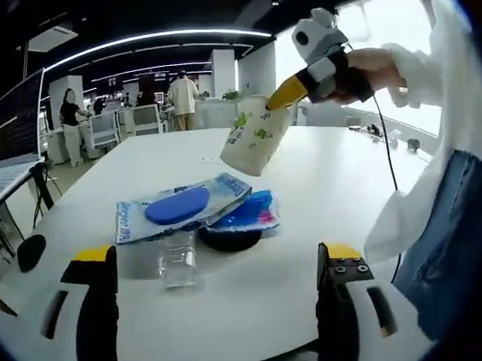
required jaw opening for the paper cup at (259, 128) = 5.4 cm
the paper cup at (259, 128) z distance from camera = 19.0 cm
